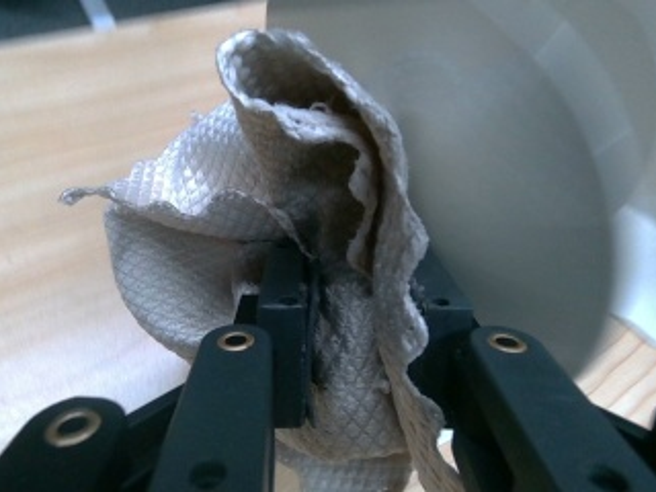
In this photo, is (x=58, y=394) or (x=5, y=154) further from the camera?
(x=5, y=154)

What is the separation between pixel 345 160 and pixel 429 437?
0.174 ft

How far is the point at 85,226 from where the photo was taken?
225 millimetres

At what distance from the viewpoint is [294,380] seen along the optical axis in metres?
0.08

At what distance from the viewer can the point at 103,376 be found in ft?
0.61

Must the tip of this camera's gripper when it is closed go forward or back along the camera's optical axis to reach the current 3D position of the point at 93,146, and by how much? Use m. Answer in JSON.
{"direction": "forward", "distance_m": 0.141}

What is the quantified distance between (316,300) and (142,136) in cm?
22.3

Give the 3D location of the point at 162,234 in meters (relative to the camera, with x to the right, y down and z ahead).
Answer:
(-0.043, -0.003, 0.113)

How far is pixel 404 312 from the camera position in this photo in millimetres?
77

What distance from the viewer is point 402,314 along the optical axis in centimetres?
7.8

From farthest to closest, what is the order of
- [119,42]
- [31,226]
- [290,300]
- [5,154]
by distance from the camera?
[119,42] → [5,154] → [31,226] → [290,300]

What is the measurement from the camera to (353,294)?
90 mm

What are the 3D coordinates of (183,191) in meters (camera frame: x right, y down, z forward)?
(-0.036, -0.013, 0.107)

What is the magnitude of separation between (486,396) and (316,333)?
0.04 meters

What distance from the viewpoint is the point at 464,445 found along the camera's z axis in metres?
0.07

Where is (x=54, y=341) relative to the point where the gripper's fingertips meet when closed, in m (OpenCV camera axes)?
(-0.125, 0.035, 0.077)

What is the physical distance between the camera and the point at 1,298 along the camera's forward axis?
0.20 meters

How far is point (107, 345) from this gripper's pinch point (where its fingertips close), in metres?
0.14

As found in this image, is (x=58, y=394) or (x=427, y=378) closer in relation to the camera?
(x=427, y=378)

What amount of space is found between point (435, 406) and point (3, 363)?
0.19 meters

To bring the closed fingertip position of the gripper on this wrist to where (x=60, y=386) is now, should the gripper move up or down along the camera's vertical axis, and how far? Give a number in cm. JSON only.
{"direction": "down", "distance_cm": 5.2}

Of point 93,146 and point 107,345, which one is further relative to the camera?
point 93,146

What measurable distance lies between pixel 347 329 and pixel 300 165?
0.03 m

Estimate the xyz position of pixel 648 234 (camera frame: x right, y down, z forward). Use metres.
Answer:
(0.204, -0.007, 0.295)

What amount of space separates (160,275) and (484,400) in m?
0.08

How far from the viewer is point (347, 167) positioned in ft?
0.30

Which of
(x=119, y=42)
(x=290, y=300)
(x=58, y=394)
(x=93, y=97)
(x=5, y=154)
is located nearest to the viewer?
(x=290, y=300)
